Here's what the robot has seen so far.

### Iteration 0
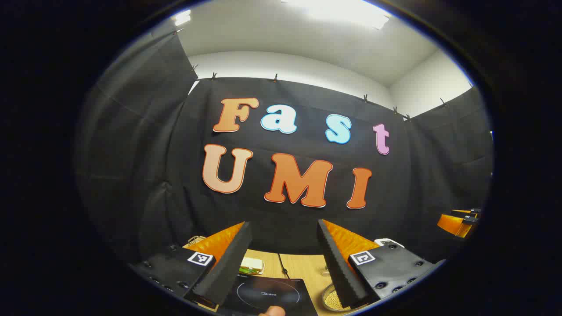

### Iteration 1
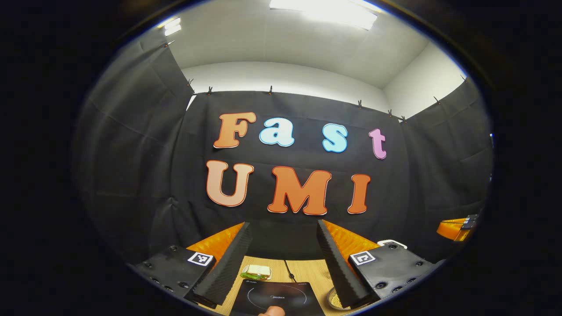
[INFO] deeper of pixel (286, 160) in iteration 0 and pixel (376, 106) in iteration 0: pixel (376, 106) in iteration 0
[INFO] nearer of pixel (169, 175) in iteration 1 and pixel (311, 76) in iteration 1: pixel (169, 175) in iteration 1
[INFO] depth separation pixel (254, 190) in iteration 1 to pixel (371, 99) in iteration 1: 108.7 cm
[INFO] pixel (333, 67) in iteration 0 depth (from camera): 200.9 cm
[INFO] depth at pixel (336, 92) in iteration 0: 103.5 cm
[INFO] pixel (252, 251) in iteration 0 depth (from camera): 63.3 cm
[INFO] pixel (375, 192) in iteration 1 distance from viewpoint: 81.5 cm
